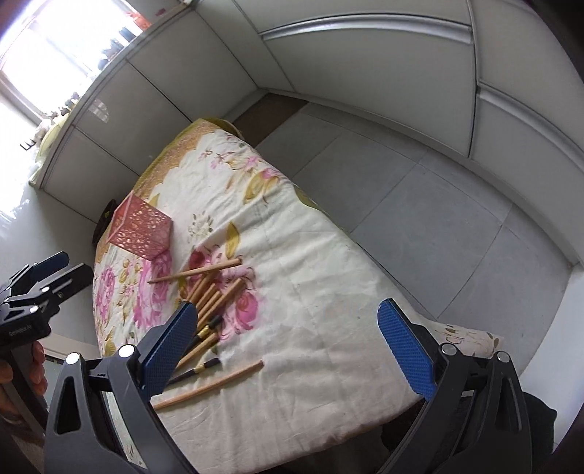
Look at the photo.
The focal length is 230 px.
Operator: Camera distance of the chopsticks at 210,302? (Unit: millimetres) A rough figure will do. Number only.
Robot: 249
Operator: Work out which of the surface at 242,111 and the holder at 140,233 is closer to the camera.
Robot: holder at 140,233
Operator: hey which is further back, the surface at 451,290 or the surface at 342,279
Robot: surface at 451,290
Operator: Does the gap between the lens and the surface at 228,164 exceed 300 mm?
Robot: yes
